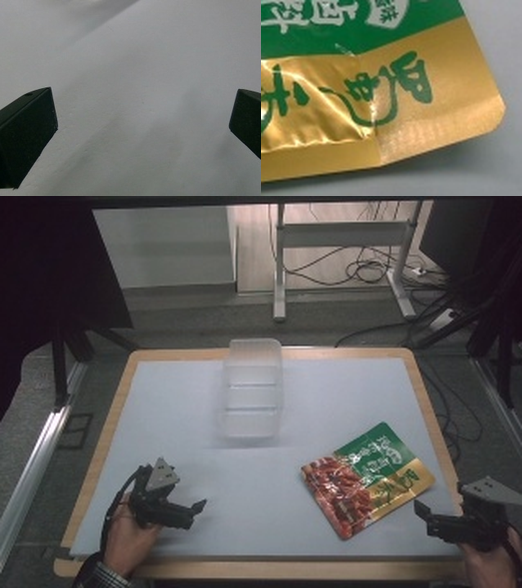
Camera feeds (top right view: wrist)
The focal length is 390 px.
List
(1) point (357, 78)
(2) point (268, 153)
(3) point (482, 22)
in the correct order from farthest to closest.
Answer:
(3) point (482, 22) → (1) point (357, 78) → (2) point (268, 153)

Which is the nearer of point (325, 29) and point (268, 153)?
point (268, 153)

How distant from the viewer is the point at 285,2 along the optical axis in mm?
205

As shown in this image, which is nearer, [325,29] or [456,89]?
[456,89]

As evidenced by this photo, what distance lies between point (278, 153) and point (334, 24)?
0.243ft

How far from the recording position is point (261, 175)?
15.9 centimetres

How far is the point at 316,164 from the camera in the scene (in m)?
0.162

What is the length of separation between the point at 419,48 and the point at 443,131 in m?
0.044

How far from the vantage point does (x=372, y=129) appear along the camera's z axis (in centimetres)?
16.9

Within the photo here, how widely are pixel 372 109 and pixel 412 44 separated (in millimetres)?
37

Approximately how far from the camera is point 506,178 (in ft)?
0.556

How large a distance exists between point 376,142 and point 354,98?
23 millimetres

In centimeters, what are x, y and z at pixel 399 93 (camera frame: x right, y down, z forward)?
(0.3, -0.2, 17.5)

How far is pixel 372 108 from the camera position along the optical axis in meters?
0.175

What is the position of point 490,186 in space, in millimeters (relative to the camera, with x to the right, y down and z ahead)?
(41, 37, 167)

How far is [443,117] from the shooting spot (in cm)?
16.4

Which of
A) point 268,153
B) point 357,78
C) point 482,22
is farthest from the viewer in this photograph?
point 482,22

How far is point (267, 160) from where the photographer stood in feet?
0.531

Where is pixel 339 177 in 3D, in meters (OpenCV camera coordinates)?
(-0.022, 0.034, 0.167)

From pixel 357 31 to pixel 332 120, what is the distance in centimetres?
5.3

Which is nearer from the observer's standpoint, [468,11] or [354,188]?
[354,188]

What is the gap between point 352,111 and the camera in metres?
0.173

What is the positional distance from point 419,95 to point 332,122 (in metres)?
0.039
